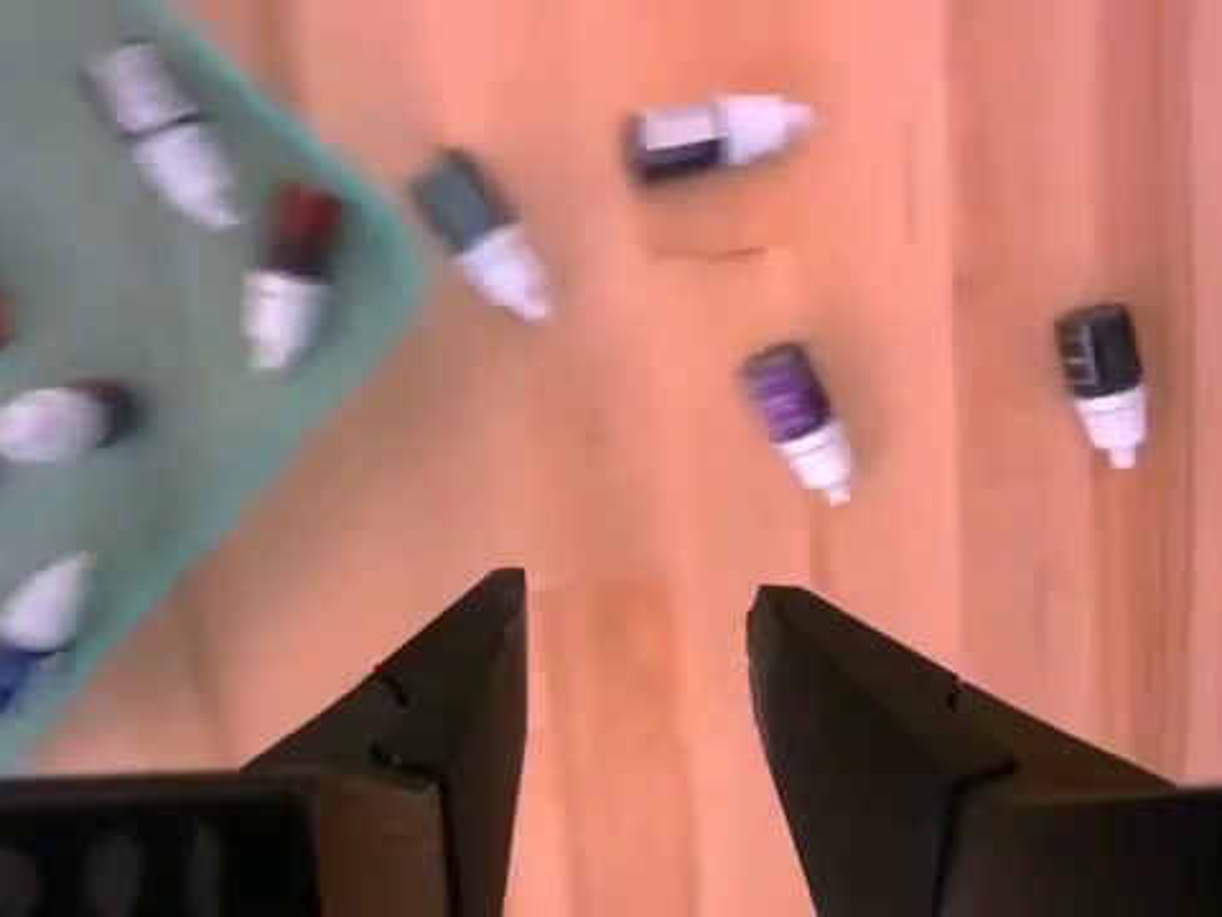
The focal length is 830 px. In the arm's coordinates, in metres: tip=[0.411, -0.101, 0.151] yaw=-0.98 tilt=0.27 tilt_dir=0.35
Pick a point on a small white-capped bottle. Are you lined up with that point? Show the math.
Small white-capped bottle: pixel (1101, 352)
Going straight down, the gripper lands at: (578, 490)
Offset right in the picture ≈ 0.148 m
Offset up in the picture ≈ 0.040 m
Picture right, in the arm's axes = (cos(yaw), sin(yaw)) = (cos(-0.98), sin(-0.98)) = (0.557, -0.830)
Picture up, in the arm's axes = (-sin(yaw), cos(yaw)) = (0.830, 0.557)
Move = offset right · picture right + offset up · picture up = 0.148 · (0.557, -0.830) + 0.040 · (0.830, 0.557) = (0.116, -0.101) m
New position = tip + move = (0.411, -0.101) + (0.116, -0.101) = (0.527, -0.202) m
Length of the move = √(0.116² + (-0.101)²) = 0.154 m
Lined up (within 0.02 m)? 0.154 ≥ 0.02, so no
